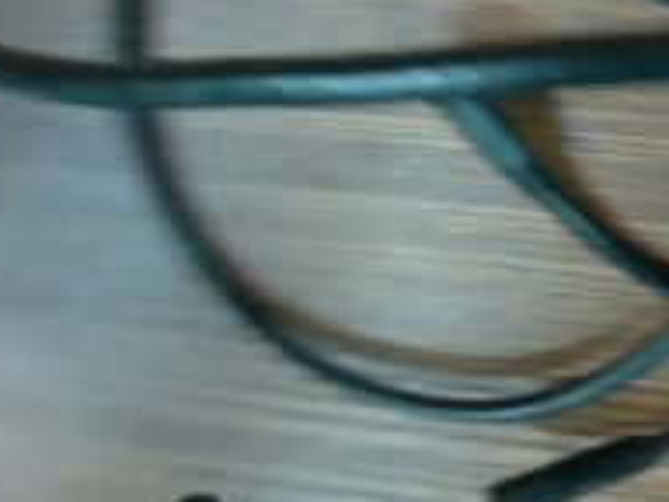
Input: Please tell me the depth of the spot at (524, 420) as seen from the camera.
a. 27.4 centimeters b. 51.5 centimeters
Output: a
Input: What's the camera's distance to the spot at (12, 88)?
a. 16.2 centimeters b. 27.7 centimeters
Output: b
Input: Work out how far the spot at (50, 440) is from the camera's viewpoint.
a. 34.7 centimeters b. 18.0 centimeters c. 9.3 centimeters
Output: a
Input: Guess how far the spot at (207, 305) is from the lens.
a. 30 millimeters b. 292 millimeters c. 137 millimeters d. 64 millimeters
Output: b
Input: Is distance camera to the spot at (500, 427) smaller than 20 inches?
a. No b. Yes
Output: b
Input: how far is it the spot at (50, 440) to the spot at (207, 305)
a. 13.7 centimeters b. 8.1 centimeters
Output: b
